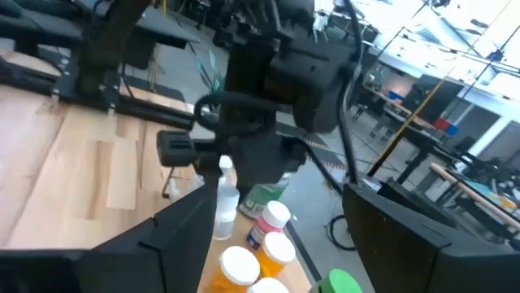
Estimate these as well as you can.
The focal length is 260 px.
Looking at the image, how far left or right of the fingertips is the green bottle seen at column 338, row 279 (inches)?
Right: 3.1 inches

What's the forward offset of the green bottle seen at column 338, row 279 from the fingertips along the tool axis (inches)?
4.9 inches

